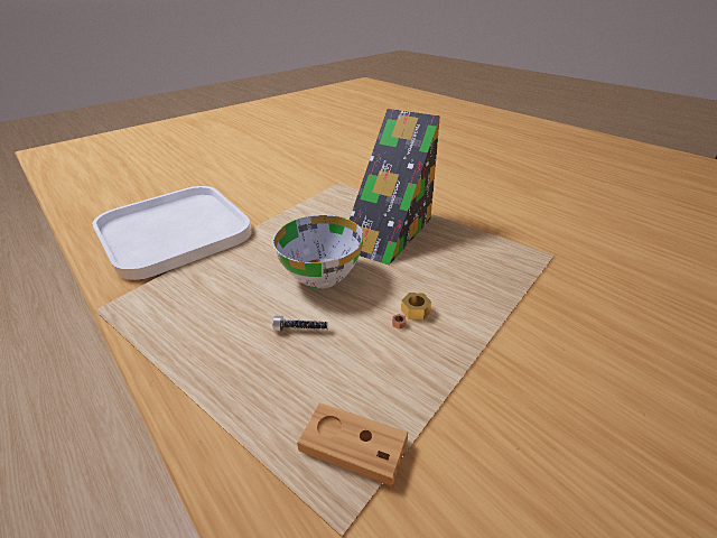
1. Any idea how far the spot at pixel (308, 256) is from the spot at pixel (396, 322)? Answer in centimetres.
14.5
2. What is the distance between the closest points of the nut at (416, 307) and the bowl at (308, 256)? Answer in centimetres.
6.3
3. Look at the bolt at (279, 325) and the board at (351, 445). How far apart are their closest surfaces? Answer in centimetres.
8.4
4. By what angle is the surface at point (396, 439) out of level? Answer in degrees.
0
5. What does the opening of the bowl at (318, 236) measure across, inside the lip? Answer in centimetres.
9.3
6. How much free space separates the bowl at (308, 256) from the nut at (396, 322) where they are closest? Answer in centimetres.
6.8
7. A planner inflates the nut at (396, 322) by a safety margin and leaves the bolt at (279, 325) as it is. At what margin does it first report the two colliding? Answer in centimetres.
6.1
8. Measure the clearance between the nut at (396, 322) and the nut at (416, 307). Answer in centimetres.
0.4
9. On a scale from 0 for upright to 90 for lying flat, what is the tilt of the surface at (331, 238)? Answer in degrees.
26
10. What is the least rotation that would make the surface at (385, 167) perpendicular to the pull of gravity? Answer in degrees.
48
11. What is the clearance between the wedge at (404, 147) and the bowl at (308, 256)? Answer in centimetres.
2.5
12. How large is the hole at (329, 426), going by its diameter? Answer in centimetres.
1.8
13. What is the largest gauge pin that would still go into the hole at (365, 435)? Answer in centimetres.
0.9
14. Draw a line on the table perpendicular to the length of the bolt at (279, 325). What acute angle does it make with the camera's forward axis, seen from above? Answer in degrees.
5
